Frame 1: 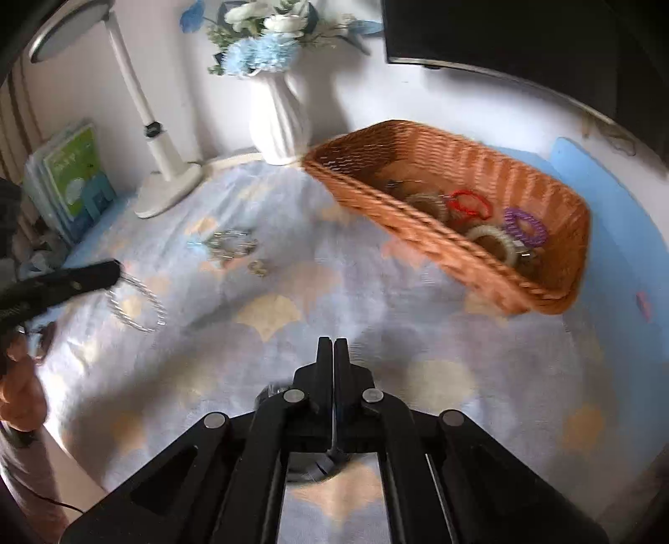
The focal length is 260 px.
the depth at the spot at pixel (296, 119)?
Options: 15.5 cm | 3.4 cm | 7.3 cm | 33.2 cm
33.2 cm
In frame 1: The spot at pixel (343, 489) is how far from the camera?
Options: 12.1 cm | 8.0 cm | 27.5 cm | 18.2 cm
12.1 cm
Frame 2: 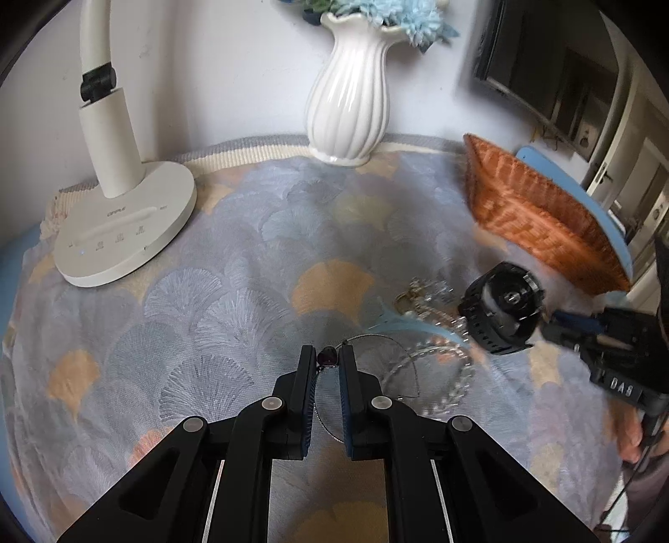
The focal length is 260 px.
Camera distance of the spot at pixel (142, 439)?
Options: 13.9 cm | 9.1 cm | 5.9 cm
9.1 cm
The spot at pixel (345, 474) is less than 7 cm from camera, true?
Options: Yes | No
No
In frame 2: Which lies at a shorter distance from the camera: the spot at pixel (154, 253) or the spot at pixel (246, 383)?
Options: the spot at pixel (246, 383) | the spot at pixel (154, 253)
the spot at pixel (246, 383)
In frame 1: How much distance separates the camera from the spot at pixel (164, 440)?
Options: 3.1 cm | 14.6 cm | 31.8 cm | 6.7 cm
14.6 cm
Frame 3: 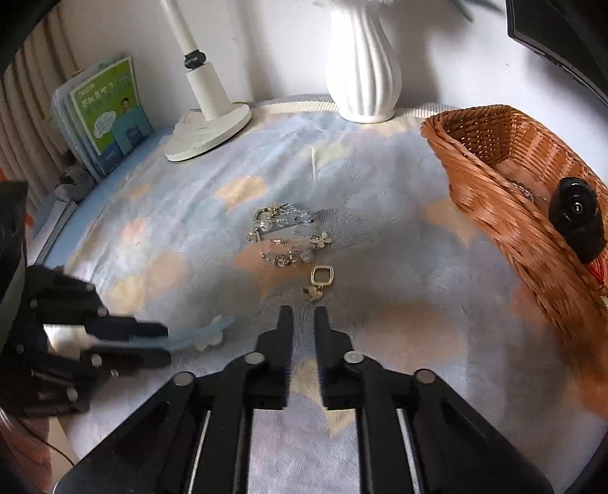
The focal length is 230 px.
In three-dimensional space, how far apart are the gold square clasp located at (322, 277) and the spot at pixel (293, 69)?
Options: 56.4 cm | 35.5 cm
35.5 cm
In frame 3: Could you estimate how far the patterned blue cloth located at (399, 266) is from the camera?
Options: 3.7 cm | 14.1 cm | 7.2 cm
14.1 cm
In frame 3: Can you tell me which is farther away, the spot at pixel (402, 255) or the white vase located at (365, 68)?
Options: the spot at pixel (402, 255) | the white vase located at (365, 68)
the white vase located at (365, 68)
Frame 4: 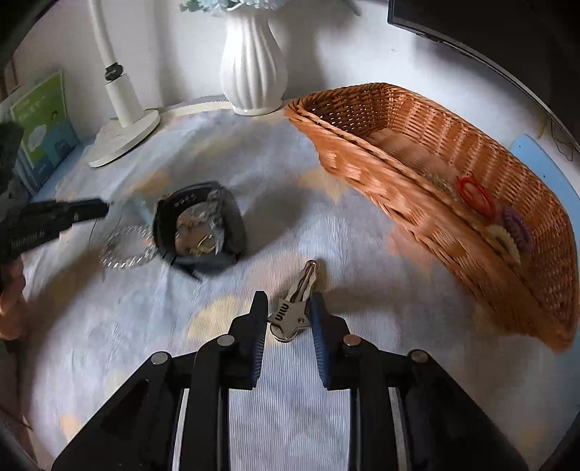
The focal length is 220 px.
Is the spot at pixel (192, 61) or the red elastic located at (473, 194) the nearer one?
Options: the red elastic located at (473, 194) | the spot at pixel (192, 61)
the red elastic located at (473, 194)
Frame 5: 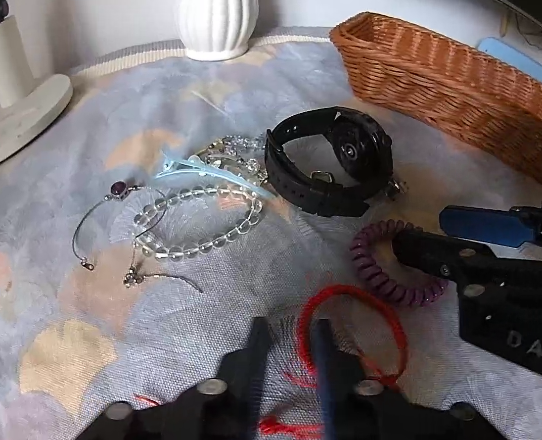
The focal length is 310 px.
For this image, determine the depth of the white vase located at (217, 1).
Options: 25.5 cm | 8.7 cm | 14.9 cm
25.5 cm
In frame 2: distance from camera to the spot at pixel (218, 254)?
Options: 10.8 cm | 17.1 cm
17.1 cm
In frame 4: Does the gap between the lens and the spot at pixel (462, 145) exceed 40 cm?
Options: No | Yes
No
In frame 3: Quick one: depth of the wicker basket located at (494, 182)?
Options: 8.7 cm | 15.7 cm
8.7 cm
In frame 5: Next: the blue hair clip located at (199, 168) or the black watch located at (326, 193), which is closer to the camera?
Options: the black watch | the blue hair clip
the black watch
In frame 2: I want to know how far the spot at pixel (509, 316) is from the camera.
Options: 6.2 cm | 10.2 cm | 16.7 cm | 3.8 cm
16.7 cm
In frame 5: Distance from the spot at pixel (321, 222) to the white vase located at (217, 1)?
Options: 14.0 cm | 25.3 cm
25.3 cm
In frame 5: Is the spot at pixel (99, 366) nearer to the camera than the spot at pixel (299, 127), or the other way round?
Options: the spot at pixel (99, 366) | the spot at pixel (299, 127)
the spot at pixel (99, 366)
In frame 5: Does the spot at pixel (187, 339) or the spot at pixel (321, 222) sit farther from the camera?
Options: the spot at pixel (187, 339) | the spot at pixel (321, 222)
the spot at pixel (321, 222)
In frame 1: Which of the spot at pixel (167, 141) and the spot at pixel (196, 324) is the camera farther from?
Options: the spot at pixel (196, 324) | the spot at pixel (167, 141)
the spot at pixel (167, 141)
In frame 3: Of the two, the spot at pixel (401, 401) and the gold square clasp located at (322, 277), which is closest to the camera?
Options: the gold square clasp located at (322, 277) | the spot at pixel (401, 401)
the spot at pixel (401, 401)
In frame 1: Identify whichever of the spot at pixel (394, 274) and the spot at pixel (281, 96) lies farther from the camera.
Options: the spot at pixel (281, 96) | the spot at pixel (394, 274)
the spot at pixel (281, 96)
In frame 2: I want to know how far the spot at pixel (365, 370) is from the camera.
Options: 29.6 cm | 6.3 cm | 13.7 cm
13.7 cm
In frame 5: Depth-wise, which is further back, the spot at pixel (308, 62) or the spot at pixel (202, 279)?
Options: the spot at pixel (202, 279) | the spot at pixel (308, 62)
the spot at pixel (308, 62)
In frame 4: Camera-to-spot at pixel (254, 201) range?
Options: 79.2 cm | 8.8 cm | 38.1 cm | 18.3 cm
18.3 cm
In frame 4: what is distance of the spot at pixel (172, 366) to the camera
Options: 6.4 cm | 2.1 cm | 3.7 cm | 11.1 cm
6.4 cm
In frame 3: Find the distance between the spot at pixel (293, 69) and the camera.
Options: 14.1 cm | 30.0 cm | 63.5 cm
30.0 cm
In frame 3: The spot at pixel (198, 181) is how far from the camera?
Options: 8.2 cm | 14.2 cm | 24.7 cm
24.7 cm
